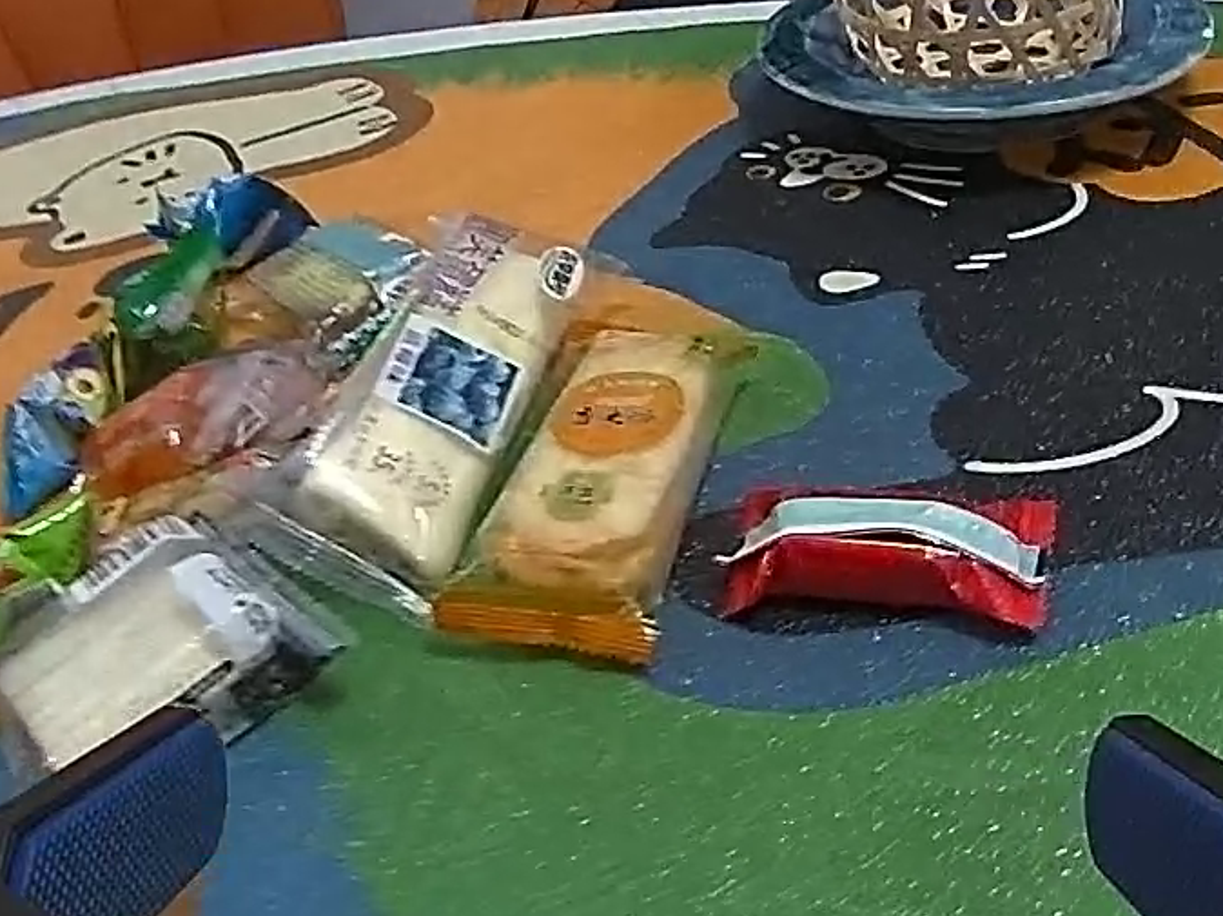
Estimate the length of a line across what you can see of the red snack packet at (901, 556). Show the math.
Actual span ≈ 6.5 cm
Endpoints: (736, 547), (1047, 564)
Span in the image = sqrt((1047 - 736)^2 + (564 - 547)^2) = 311 px
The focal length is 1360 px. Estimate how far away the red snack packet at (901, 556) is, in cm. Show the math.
Depth = focal length * actual span / span in the image = 1360 * 6.5 / 311 = 28.4 cm
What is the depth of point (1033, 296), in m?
0.364
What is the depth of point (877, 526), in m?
0.274
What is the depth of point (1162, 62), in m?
0.407
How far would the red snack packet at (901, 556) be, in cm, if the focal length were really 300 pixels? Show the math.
Depth = focal length * actual span / span in the image = 300 * 6.5 / 311 = 6.3 cm
